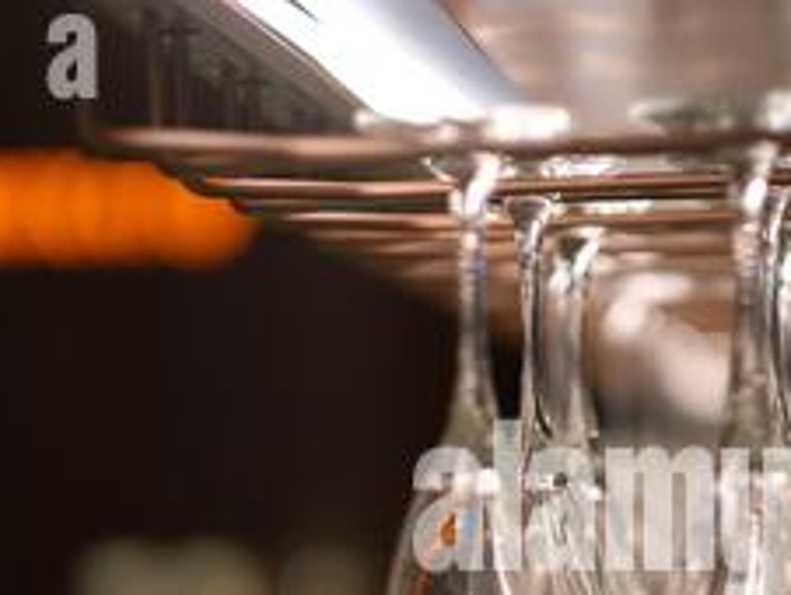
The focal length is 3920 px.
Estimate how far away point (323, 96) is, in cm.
123.7
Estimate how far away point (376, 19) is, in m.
1.198
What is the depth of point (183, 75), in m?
1.165
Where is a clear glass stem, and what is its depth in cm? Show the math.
Position in the image: (754, 302)
Endpoints: (754, 446), (757, 145)
Size in the image = sqrt((757 - 754)^2 + (446 - 145)^2) = 301 px
Real size: about 8.6 cm
Depth = focal length * real size / size in the image = 3920 * 8.6 / 301 = 112.0 cm
